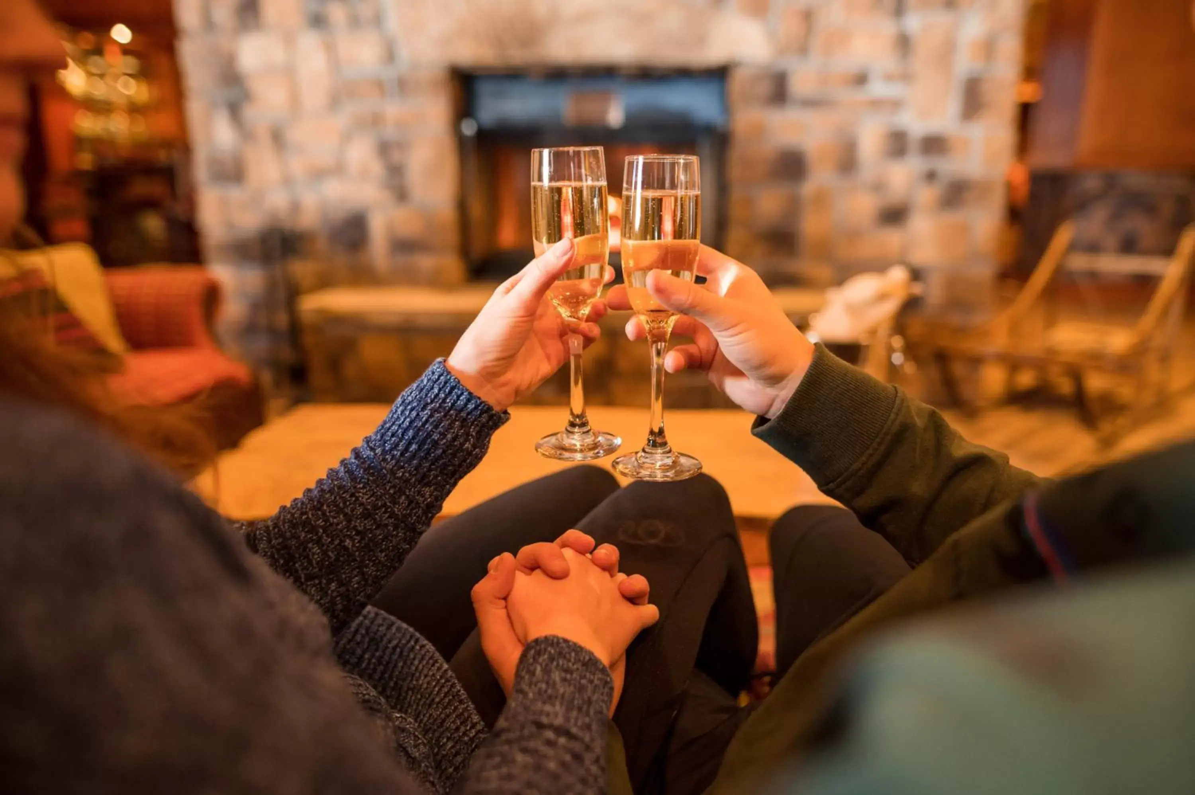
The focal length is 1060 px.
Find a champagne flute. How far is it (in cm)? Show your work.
Location: (667, 252)
Edge pixels: (655, 480), (662, 154)
Size in pixels = √((662 − 655)² + (480 − 154)²) = 326 px
Physical size ≈ 20.9 cm
Depth = focal length × physical size ÷ size in pixels = 1060 × 20.9 ÷ 326 = 68.0 cm
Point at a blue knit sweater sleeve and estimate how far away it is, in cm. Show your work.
Location: (379, 496)
Edge pixels: (295, 585), (472, 393)
Size in pixels = √((472 − 295)² + (585 − 393)²) = 261 px
Physical size ≈ 16.2 cm
Depth = focal length × physical size ÷ size in pixels = 1060 × 16.2 ÷ 261 = 65.8 cm
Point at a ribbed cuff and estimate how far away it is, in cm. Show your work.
Location: (829, 419)
Edge pixels: (785, 457), (875, 379)
Size in pixels = √((875 − 785)² + (457 − 379)²) = 119 px
Physical size ≈ 7.3 cm
Depth = focal length × physical size ÷ size in pixels = 1060 × 7.3 ÷ 119 = 65.0 cm
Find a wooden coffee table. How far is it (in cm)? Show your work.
Location: (506, 462)
Edge pixels: (200, 476), (812, 481)
Size in pixels = √((812 − 200)² + (481 − 476)²) = 612 px
Physical size ≈ 74.6 cm
Depth = focal length × physical size ÷ size in pixels = 1060 × 74.6 ÷ 612 = 129.2 cm
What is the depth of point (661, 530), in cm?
75.4
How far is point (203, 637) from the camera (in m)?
0.372
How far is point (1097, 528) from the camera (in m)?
0.344
